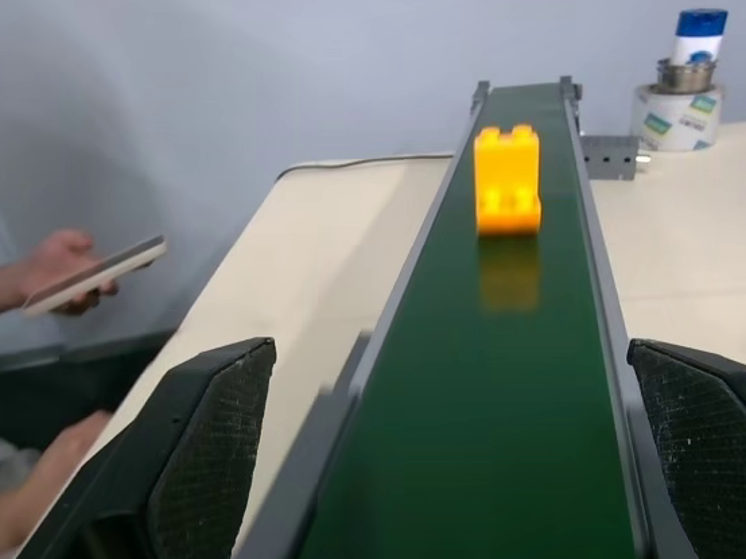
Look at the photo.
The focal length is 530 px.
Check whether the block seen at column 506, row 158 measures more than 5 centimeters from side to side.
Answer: No.
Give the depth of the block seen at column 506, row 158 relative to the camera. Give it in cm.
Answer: Maybe 24.2 centimeters.
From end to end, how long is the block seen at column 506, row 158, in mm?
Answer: I make the block seen at column 506, row 158 about 47 millimeters.
